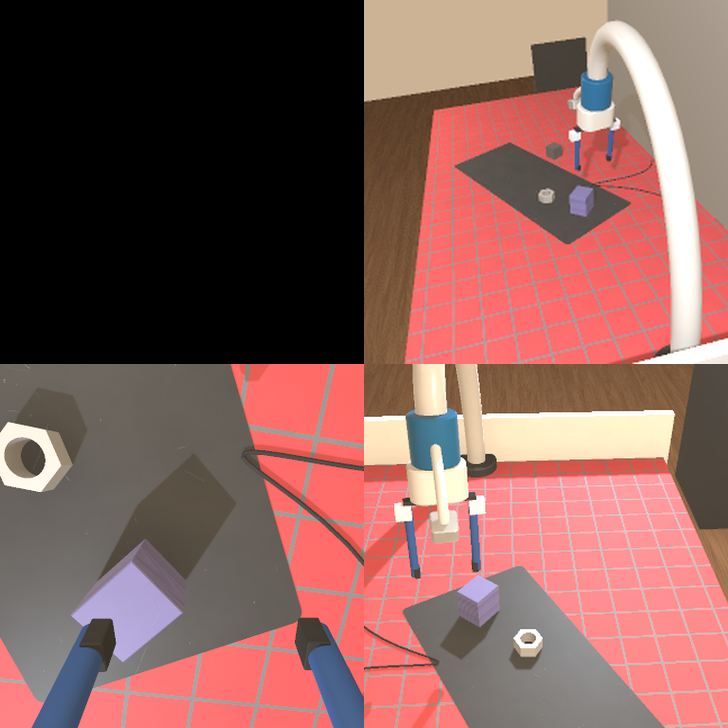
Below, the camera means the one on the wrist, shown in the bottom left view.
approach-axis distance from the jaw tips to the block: 5 centimetres
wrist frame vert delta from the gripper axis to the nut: up: 5 centimetres
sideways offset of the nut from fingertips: left: 12 centimetres
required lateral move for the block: left
